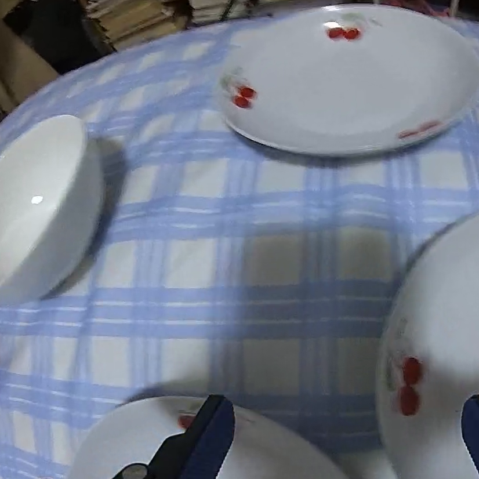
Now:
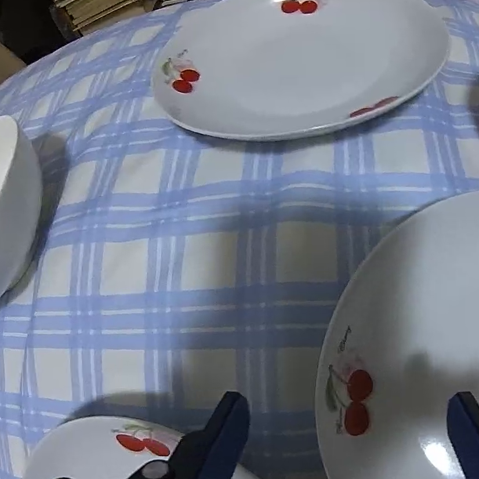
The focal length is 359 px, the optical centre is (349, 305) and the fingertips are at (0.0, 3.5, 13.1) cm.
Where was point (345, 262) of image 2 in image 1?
[398, 265]
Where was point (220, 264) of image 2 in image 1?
[284, 264]
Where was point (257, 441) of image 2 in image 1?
[317, 421]
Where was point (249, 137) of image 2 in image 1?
[308, 151]
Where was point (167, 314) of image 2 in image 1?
[231, 306]
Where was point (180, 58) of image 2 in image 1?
[235, 75]
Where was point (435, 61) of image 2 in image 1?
[470, 90]
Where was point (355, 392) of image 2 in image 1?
[408, 376]
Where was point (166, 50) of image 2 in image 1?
[222, 66]
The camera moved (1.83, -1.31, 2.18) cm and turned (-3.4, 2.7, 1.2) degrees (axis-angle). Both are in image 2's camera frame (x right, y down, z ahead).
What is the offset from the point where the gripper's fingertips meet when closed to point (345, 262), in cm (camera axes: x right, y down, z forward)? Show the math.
Match in image 1: (398, 265)
Lens distortion: small
With the camera's turn undone = (398, 265) rotated by (3.4, -2.7, -1.2) degrees = (380, 243)
Shift in x = 380 - 345 = 35 px
Pixels from centre = 380 - 349 = 31 px
Depth = (focal length · move right - pixels from centre · move ahead) / shift = (359 · 1.83 - 31 · 2.18) / 35 = (656.97 - 67.58) / 35 = 589.39 / 35 = 16.8 cm
Right of the camera = (x - centre x) · depth / focal length = (345 - 349) · 16.8 / 359 = -0.2 cm
Down from the camera = (y - centre y) · depth / focal length = (262 - 305) · 16.8 / 359 = -2.0 cm
Offset = (right, down, depth) - fingertips = (-0.2, -2.0, 16.8) - (0.0, 3.5, 13.1) = (-0.2, -5.5, 3.7) cm
Between the fingers? no
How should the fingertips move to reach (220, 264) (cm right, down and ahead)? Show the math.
Match in image 1: (284, 264)
Lens distortion: too large to triangulate
Depth ≈ 16.5 cm
Right of the camera ≈ -6.2 cm
Down from the camera ≈ -2.0 cm
Offset = (right, down, depth) - fingertips = (-6.2, -2.0, 16.5) - (0.0, 3.5, 13.1) = (-6.2, -5.5, 3.4) cm
Between the fingers? no
